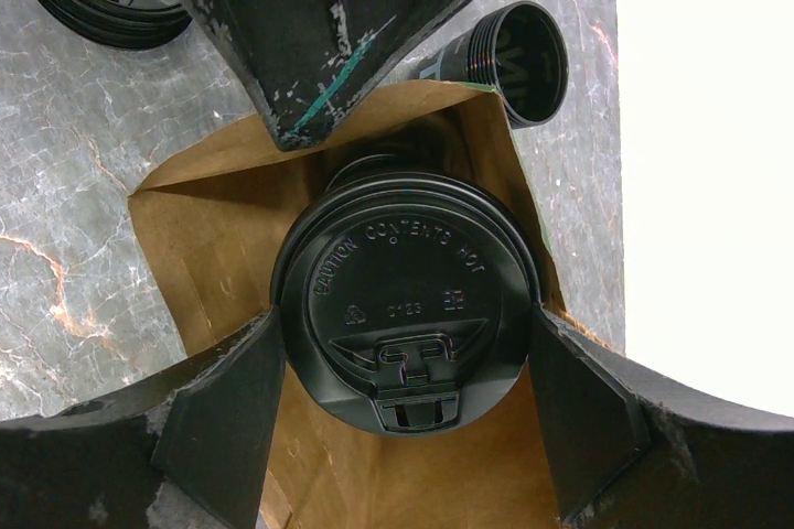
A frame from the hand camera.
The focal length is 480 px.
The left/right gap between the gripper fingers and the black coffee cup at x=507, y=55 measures 7.9 centimeters right.
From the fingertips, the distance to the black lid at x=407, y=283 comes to 1.4 centimeters.
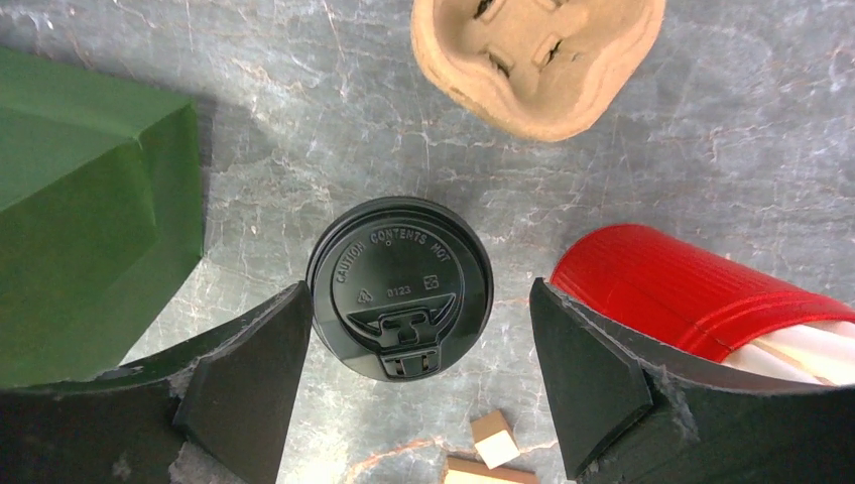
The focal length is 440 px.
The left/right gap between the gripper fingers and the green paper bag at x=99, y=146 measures 12.5 centimeters left.
